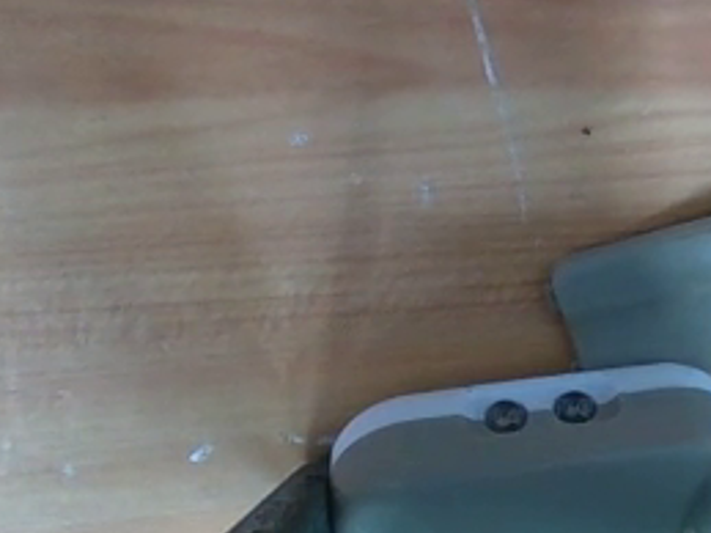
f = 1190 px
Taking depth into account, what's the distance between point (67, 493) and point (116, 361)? approx. 2.2 centimetres
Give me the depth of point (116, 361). approx. 13.4 centimetres
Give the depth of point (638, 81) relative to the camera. approx. 12.0 centimetres
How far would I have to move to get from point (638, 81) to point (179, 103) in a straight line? approx. 4.5 centimetres
